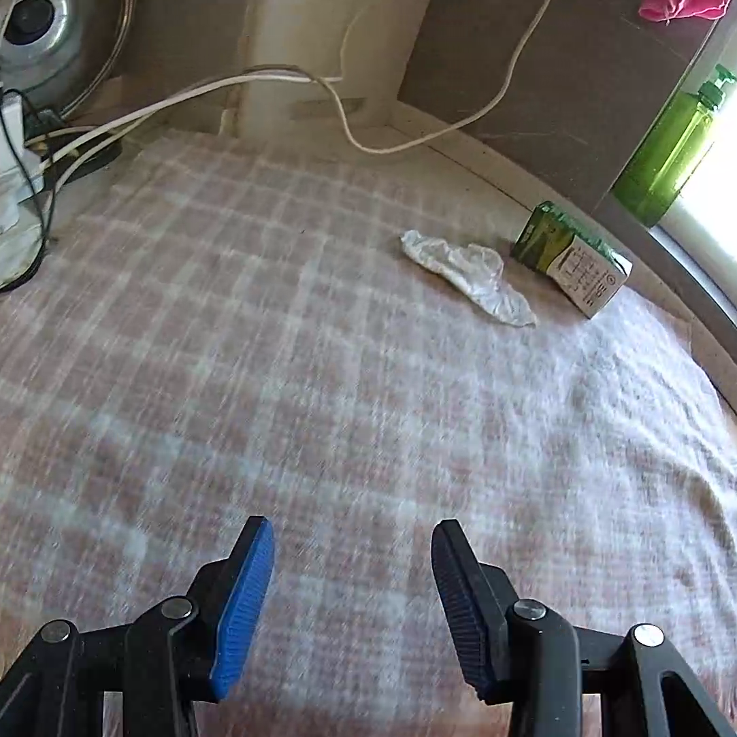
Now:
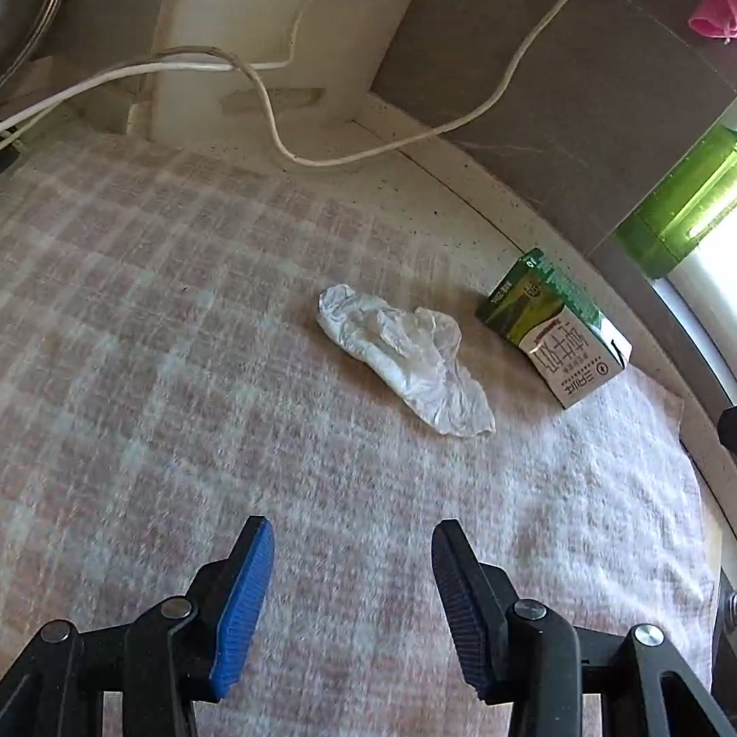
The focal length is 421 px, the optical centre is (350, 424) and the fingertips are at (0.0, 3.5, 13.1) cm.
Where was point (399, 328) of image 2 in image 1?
[459, 255]
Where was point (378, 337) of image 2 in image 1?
[446, 260]
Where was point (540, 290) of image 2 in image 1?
[555, 227]
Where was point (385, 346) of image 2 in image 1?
[451, 266]
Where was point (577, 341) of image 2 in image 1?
[589, 262]
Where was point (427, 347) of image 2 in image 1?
[481, 266]
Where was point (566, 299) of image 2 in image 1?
[575, 231]
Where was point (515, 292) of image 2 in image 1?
[537, 231]
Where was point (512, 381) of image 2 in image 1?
[544, 298]
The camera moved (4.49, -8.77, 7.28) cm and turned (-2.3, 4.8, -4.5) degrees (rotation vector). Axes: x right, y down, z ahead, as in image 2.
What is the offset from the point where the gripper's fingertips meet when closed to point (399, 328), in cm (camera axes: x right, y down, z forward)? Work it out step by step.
Match in image 1: (459, 255)
Lens distortion: too large to triangulate
Depth ≈ 24.8 cm
Right of the camera ≈ 3.0 cm
Down from the camera ≈ -5.8 cm
From the fingertips = (right, down, depth) − fingertips = (3.0, -5.8, 24.8) − (0.0, 3.5, 13.1) = (3.0, -9.3, 11.7) cm
Between the fingers? no
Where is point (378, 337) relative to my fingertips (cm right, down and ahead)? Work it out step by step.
Match in image 1: (446, 260)
Lens distortion: too large to triangulate
Depth ≈ 23.9 cm
Right of the camera = (x − centre x) × depth / focal length = (378 − 350) × 23.9 / 421 = 1.6 cm
Down from the camera = (y − centre y) × depth / focal length = (337 − 424) × 23.9 / 421 = -4.9 cm
From the fingertips = (right, down, depth) − fingertips = (1.6, -4.9, 23.9) − (0.0, 3.5, 13.1) = (1.6, -8.4, 10.8) cm
Between the fingers? no
